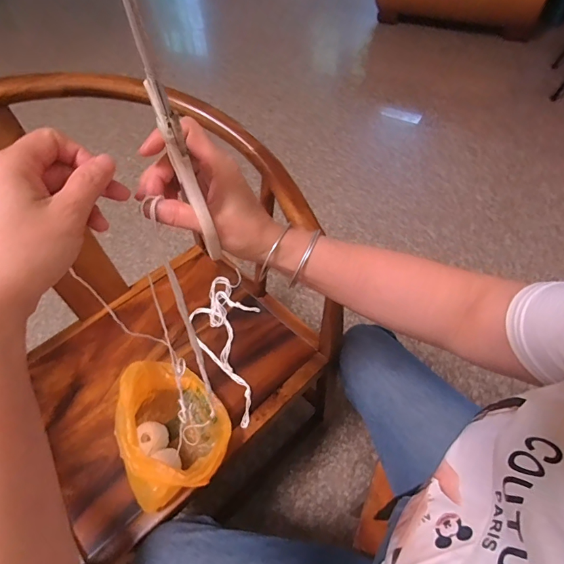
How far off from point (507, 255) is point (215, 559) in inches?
52.22

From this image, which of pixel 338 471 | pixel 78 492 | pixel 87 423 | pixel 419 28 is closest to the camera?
pixel 78 492

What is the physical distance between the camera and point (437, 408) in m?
0.577

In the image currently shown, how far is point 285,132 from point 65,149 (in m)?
1.767

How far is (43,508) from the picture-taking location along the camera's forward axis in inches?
7.45

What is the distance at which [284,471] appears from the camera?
101.7 centimetres

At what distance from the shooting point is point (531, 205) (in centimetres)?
151.0

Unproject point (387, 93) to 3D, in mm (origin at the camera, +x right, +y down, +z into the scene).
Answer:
(549, -982, 2021)

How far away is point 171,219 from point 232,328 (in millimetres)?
479

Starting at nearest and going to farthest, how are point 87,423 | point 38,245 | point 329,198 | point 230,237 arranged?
1. point 38,245
2. point 230,237
3. point 87,423
4. point 329,198

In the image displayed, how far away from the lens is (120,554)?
56.7cm

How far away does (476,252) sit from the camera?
1.387m

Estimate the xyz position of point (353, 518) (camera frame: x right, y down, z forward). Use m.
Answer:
(0.174, 0.574, 0.943)

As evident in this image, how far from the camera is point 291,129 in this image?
6.249ft

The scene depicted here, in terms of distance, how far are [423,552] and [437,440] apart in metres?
0.351

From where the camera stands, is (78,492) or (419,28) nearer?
(78,492)

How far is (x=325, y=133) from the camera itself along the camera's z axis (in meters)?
1.874

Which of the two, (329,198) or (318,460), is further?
(329,198)

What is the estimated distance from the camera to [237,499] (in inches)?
37.94

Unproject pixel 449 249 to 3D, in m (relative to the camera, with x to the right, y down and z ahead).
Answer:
(0.613, -0.120, 1.419)

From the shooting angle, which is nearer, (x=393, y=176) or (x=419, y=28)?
(x=393, y=176)

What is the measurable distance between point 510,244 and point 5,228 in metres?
1.547

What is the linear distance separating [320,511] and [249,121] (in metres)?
1.708
